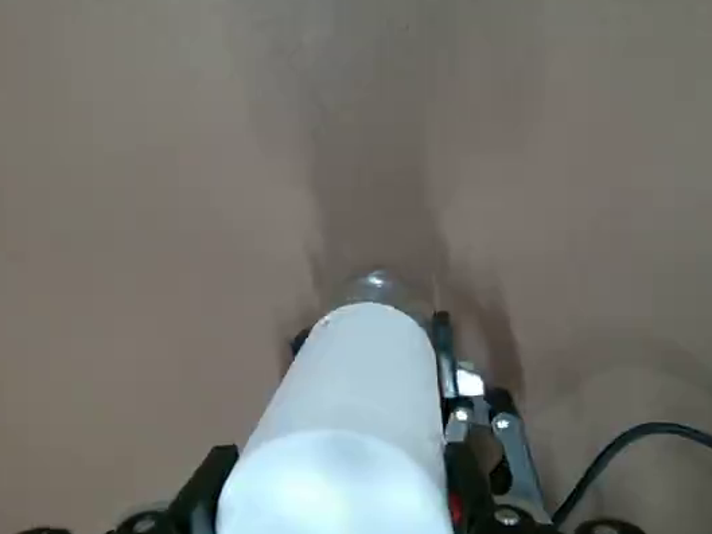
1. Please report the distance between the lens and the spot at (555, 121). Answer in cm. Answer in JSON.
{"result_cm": 27}
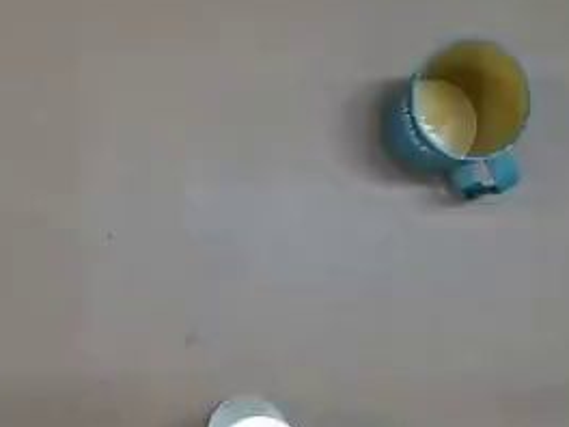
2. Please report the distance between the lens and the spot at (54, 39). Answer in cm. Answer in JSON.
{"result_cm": 64}
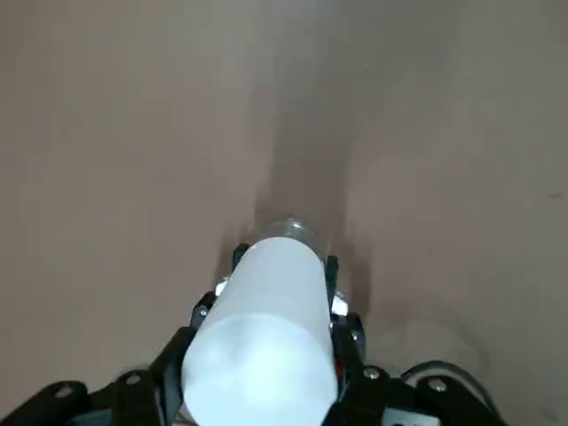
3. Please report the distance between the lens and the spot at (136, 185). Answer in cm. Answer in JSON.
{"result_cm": 30}
